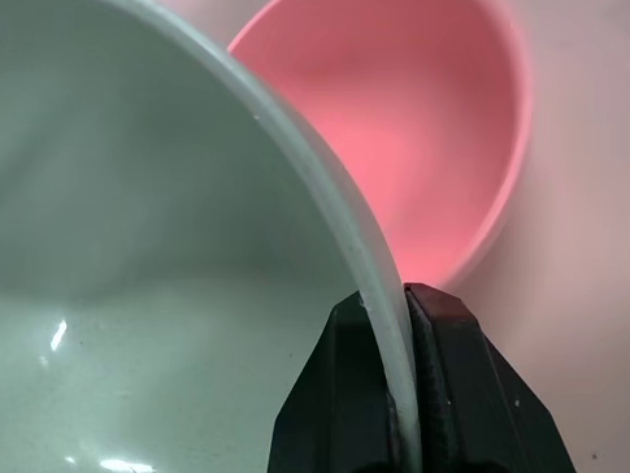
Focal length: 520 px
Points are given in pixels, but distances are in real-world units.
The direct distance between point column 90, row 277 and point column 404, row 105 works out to one hundred thirty-three millimetres.
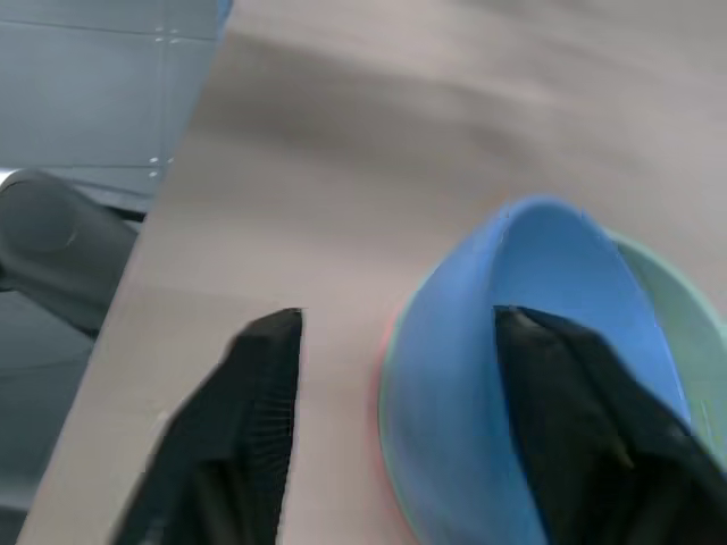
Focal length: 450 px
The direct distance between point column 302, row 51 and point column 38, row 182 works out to two hundred seventy-three millimetres.
